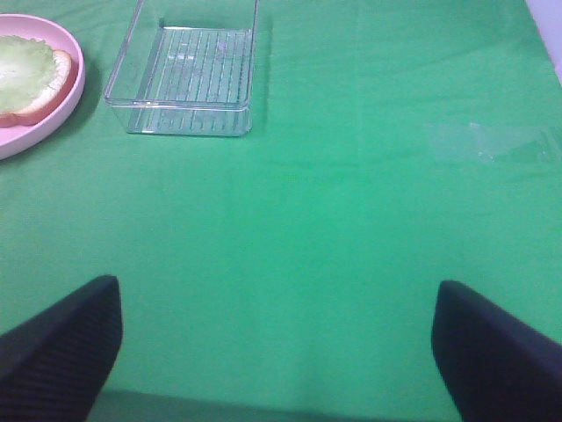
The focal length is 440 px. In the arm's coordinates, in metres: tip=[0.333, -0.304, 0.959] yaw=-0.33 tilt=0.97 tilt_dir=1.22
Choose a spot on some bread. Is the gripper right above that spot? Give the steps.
Bread: pixel (47, 100)
Going straight down, the gripper lands at: (264, 421)
Gap right in the picture: about -0.212 m
Gap up in the picture: about 0.274 m
Picture right, in the arm's axes = (cos(yaw), sin(yaw)) = (cos(-0.33), sin(-0.33)) = (0.946, -0.324)
Picture up, in the arm's axes = (-sin(yaw), cos(yaw)) = (0.324, 0.946)
Move = gap right * picture right + gap up * picture up = -0.212 * (0.946, -0.324) + 0.274 * (0.324, 0.946) = (-0.112, 0.328) m
New position = tip + move = (0.333, -0.304) + (-0.112, 0.328) = (0.221, 0.024) m
Length of the move = sqrt((-0.112)^2 + 0.328^2) = 0.347 m
Lined up (within 0.02 m)? 0.347 >= 0.02, so no
